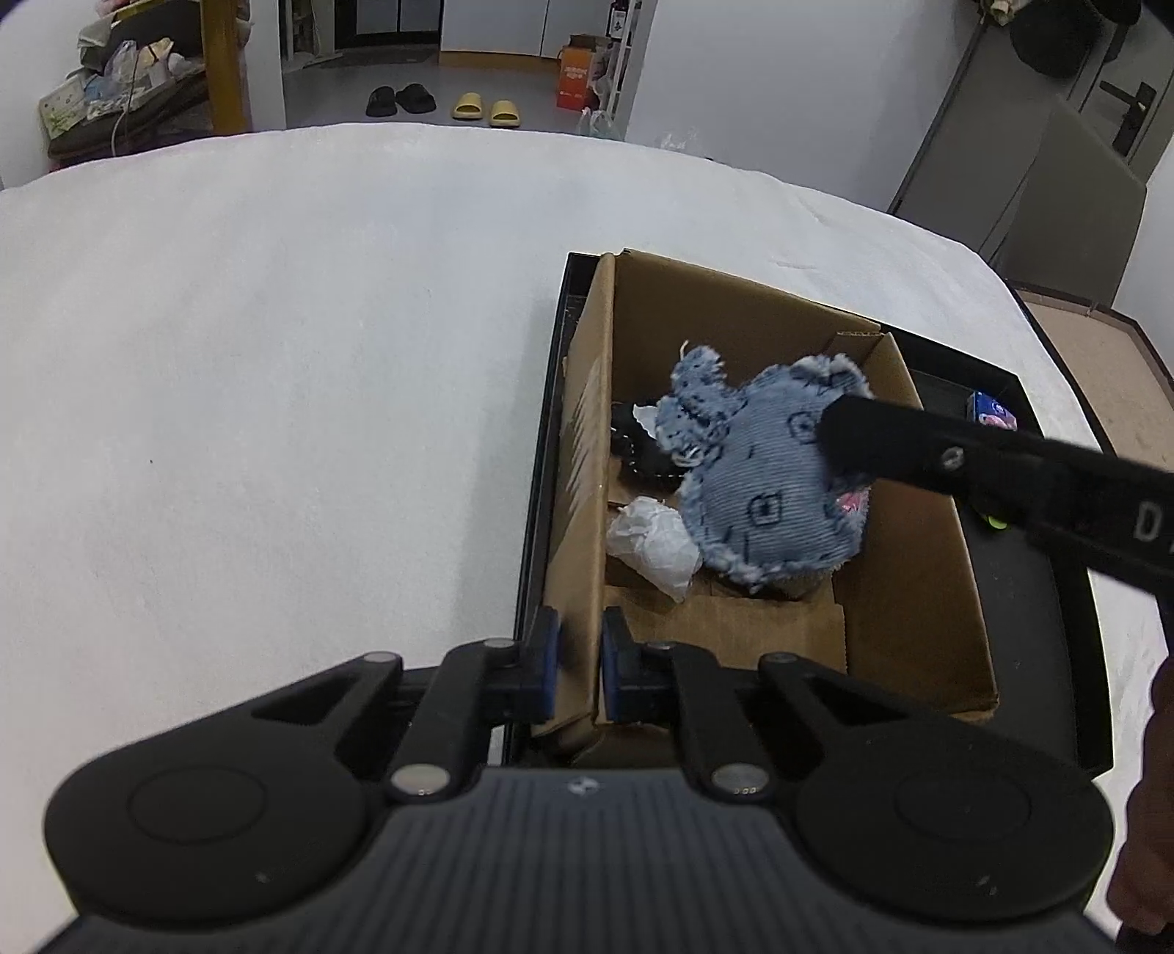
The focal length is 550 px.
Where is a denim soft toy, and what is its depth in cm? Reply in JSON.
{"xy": [764, 511], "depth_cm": 18.8}
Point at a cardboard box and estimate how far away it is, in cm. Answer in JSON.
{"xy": [899, 617], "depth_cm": 17.7}
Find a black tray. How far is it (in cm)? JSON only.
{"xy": [1037, 601], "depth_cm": 26.2}
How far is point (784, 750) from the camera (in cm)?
7.4
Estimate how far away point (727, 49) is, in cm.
97.9
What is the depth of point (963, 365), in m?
0.340
